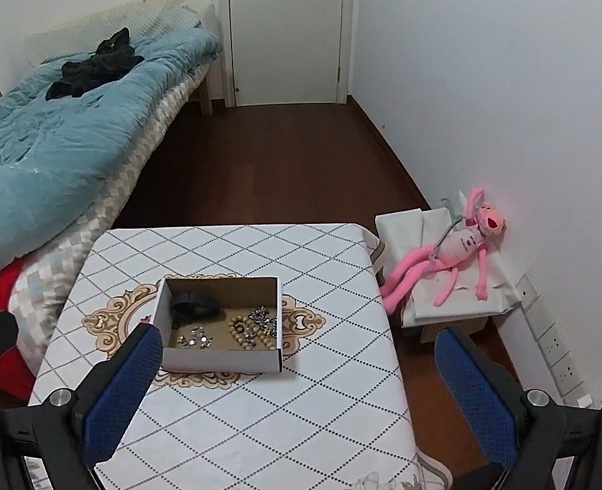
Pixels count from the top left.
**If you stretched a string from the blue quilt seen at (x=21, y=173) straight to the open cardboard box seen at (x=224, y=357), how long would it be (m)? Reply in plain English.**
The distance from the blue quilt seen at (x=21, y=173) to the open cardboard box seen at (x=224, y=357) is 0.611 meters.

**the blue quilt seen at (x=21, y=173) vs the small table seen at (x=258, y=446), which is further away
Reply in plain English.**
Between the blue quilt seen at (x=21, y=173) and the small table seen at (x=258, y=446), the more distant from the lens is the blue quilt.

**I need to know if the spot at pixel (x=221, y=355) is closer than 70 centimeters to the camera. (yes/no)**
Yes.

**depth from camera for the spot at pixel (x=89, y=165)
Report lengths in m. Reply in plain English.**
From where the picture was taken, the spot at pixel (x=89, y=165) is about 0.652 meters away.

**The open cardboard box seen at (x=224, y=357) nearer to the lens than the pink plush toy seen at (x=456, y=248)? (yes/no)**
Yes.

